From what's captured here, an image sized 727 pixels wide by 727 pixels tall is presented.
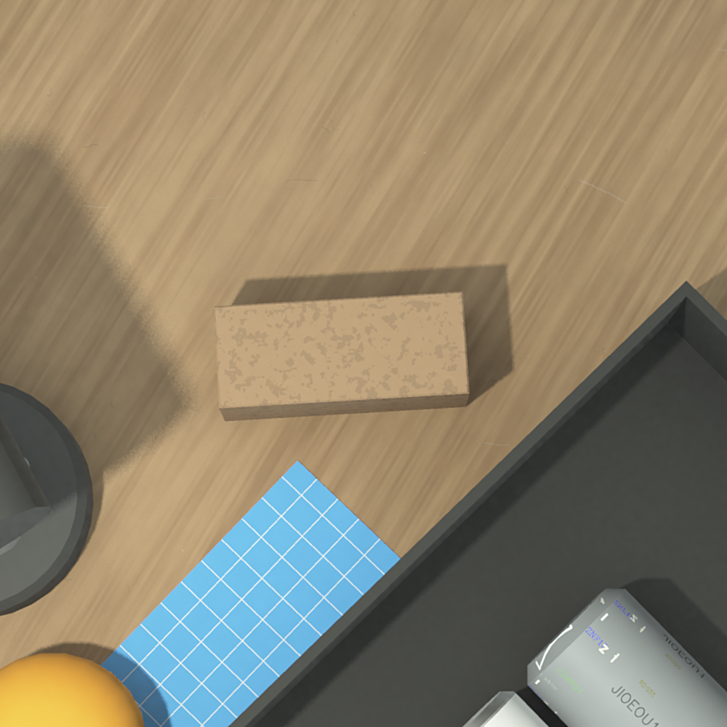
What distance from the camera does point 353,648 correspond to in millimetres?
1182

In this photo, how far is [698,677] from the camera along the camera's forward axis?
1131 millimetres

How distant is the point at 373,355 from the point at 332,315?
0.084 feet

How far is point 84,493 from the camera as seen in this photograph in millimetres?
1164

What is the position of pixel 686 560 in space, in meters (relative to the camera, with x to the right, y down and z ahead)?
(0.148, 0.091, 1.187)

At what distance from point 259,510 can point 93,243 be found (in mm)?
148

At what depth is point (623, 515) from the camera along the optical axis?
1190 millimetres

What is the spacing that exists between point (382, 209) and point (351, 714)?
0.774 feet

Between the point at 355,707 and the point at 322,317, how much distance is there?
179 mm

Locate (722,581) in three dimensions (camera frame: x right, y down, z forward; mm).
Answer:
(165, 100, 1186)

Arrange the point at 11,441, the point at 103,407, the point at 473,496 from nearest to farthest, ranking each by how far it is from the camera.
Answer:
1. the point at 11,441
2. the point at 473,496
3. the point at 103,407

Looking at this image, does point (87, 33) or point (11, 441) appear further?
point (87, 33)

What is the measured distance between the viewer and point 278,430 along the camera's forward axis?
120.0 cm

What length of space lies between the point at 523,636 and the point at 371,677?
0.072 meters

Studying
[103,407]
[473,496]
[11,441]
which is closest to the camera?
[11,441]

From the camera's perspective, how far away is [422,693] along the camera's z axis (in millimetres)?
1179

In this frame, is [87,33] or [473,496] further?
[87,33]

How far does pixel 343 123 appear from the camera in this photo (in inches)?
48.08

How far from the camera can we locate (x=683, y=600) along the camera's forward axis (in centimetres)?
118.4

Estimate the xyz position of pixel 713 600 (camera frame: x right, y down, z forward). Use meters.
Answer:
(0.160, 0.108, 1.184)

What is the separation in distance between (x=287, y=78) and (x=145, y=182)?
0.083m

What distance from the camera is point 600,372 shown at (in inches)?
44.37
